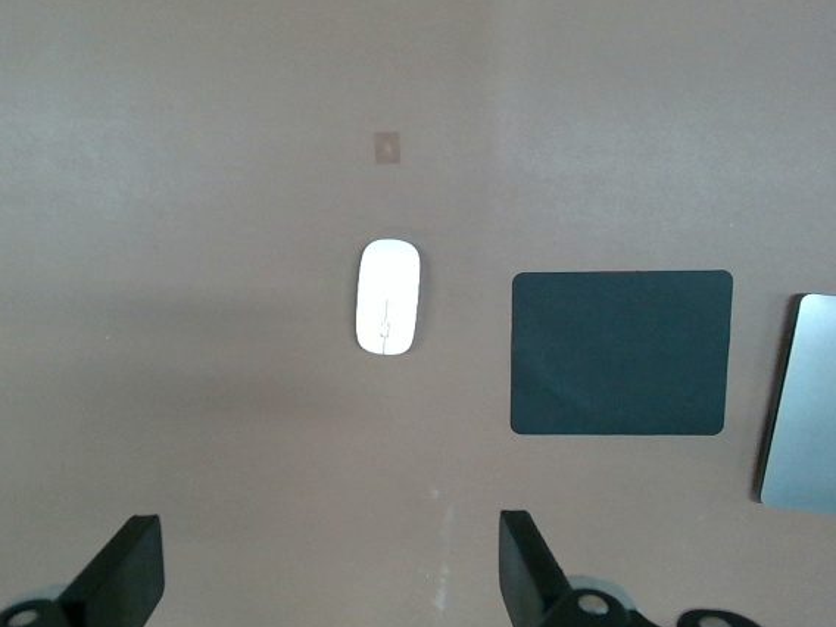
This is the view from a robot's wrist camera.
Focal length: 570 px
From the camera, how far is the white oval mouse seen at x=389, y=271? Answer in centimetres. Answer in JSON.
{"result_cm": 55.1}
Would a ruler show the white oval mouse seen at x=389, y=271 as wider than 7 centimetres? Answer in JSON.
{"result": false}
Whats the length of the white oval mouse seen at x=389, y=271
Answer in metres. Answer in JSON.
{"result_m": 0.113}
